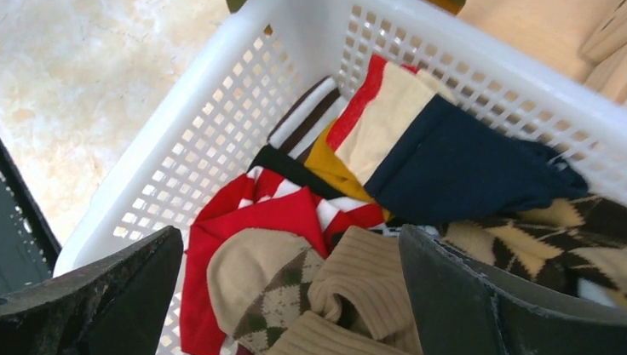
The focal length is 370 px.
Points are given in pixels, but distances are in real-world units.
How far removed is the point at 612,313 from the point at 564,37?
0.31m

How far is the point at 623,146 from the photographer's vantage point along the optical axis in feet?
0.64

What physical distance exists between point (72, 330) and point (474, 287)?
0.296 ft

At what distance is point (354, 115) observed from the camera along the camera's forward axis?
0.839ft

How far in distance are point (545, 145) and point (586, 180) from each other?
0.03 metres

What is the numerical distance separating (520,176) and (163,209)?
0.21 meters

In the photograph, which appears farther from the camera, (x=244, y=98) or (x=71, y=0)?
(x=71, y=0)

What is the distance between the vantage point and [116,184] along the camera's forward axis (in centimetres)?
20.7

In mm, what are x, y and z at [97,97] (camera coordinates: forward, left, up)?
(336, 201, 75)

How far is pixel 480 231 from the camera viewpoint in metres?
0.24

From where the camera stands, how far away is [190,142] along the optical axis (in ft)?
0.75

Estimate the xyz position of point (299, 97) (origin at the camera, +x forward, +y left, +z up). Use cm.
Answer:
(29.1, 1.1, 6.3)

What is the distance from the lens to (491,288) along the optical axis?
8.6 centimetres

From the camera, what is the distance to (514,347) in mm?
73

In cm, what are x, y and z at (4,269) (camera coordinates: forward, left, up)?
(31.0, 27.3, -8.1)

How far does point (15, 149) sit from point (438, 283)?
393 millimetres

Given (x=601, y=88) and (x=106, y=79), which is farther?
(x=106, y=79)

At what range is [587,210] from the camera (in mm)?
228

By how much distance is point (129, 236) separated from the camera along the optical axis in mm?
225

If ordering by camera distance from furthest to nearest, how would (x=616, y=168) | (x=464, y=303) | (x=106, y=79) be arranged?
(x=106, y=79) > (x=616, y=168) > (x=464, y=303)

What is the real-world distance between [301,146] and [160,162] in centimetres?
10.6

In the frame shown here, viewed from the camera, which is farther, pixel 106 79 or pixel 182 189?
pixel 106 79

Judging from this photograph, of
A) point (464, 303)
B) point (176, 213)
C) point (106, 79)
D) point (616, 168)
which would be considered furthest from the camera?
point (106, 79)
